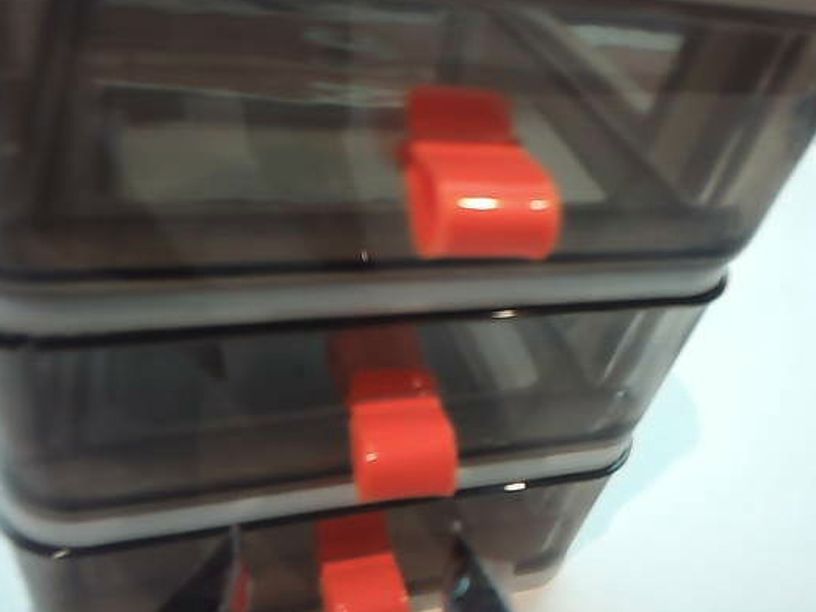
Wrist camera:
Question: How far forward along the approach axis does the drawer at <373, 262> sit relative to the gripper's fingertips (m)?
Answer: ~0.031 m.

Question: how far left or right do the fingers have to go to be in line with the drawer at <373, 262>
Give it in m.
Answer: Right by 0.002 m.

